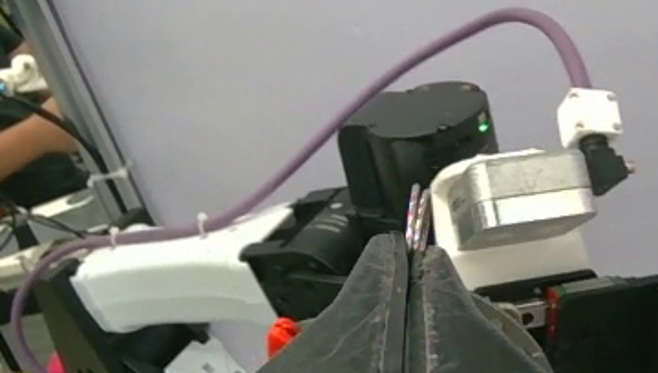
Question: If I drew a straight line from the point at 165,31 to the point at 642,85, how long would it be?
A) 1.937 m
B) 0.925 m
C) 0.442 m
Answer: C) 0.442 m

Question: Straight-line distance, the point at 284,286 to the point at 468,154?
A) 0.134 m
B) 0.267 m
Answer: A) 0.134 m

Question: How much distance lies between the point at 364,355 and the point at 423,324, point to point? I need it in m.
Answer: 0.013 m

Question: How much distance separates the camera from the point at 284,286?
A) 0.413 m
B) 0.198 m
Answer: A) 0.413 m

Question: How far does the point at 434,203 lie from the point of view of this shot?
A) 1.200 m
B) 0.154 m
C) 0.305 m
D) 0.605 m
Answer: C) 0.305 m

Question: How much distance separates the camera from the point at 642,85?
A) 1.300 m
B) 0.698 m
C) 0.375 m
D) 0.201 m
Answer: B) 0.698 m

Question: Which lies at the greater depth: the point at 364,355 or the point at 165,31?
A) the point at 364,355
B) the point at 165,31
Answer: B) the point at 165,31

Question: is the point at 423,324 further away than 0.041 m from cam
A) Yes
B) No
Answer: A) Yes

